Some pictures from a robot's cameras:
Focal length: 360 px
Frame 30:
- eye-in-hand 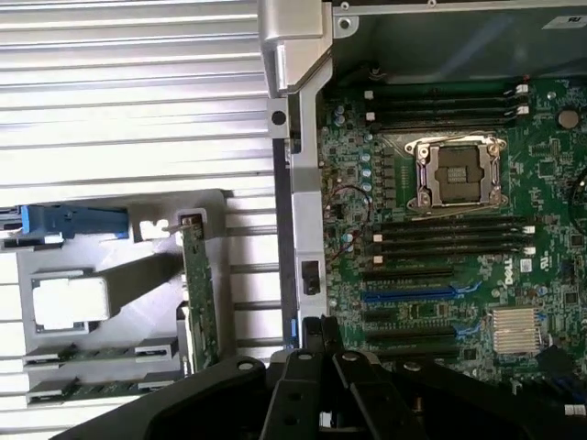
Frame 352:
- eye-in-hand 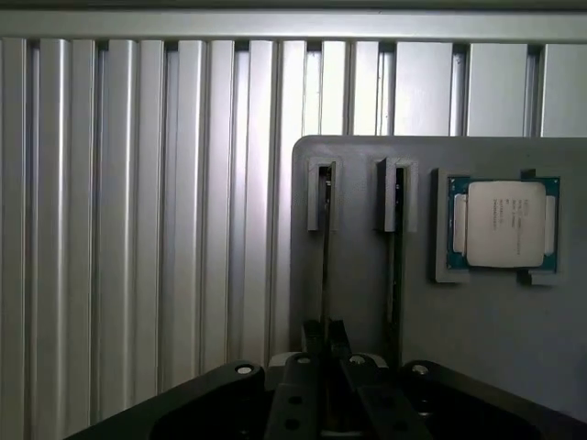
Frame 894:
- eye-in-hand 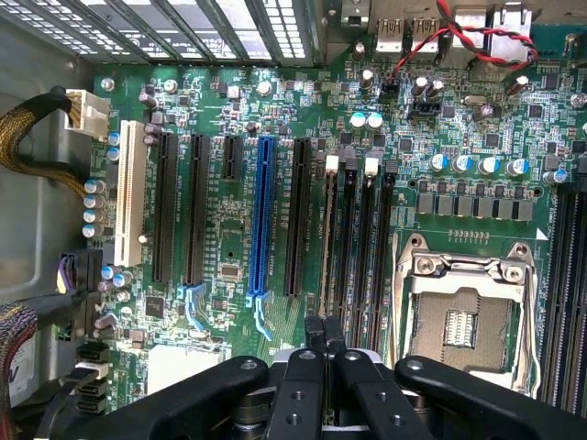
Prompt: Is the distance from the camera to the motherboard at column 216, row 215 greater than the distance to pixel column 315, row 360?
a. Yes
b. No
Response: a

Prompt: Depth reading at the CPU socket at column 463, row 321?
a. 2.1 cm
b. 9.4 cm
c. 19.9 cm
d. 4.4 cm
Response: c

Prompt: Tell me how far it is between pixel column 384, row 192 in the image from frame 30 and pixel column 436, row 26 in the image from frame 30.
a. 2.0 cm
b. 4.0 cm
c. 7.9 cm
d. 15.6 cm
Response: d

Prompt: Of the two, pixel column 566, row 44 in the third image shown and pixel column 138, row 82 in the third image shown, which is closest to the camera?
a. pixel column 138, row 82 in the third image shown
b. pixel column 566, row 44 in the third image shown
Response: b

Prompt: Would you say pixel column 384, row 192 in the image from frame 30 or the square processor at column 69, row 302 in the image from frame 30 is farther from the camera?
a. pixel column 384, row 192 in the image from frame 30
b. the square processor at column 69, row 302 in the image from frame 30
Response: a

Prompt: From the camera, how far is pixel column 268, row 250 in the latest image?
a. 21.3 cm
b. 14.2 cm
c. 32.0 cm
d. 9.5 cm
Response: a

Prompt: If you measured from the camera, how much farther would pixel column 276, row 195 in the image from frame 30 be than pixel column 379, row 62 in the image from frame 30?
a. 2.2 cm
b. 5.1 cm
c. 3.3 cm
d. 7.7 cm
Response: b

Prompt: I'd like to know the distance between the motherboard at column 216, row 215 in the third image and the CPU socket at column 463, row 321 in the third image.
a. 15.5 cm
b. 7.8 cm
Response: a

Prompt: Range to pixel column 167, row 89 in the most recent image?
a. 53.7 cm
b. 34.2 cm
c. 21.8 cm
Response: c

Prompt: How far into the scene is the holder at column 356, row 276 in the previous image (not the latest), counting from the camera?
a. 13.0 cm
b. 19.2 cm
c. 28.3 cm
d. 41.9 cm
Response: b

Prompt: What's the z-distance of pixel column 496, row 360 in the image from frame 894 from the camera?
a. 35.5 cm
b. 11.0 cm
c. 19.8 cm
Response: c

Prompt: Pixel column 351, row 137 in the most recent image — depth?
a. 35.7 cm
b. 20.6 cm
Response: b

